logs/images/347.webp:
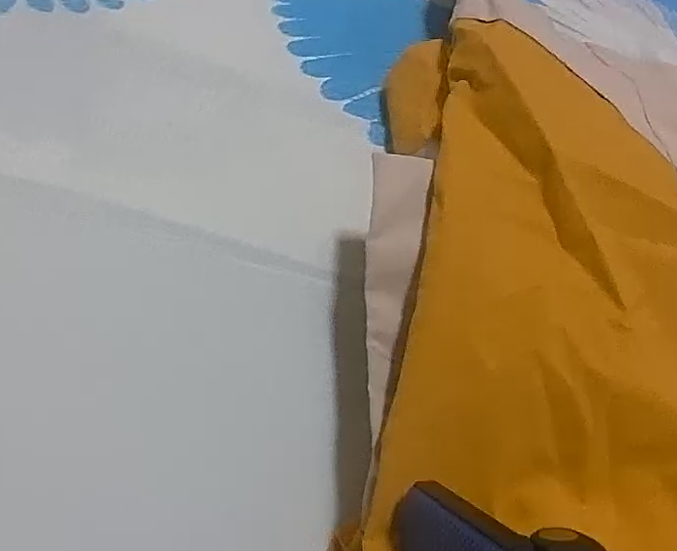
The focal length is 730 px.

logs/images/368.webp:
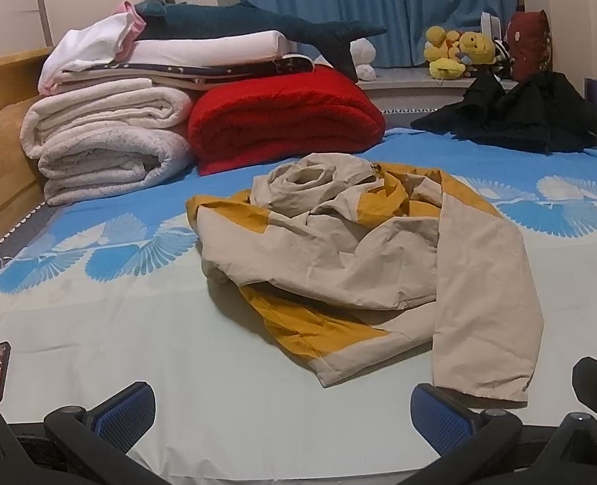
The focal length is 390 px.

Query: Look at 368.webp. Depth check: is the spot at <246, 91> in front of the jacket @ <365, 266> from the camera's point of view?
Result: no
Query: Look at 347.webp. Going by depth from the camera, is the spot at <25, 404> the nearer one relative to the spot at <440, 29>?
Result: yes
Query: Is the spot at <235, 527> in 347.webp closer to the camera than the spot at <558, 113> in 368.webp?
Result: yes
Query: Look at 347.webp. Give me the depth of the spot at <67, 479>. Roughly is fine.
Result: 17 cm
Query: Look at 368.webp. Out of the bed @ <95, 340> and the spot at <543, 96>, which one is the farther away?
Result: the spot at <543, 96>
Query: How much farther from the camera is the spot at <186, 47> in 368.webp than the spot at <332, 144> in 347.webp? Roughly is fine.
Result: 84 cm
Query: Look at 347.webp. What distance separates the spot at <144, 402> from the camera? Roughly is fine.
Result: 19 cm
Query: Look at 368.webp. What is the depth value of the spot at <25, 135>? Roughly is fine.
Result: 111 cm
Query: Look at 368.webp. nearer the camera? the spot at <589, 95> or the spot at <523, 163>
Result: the spot at <523, 163>
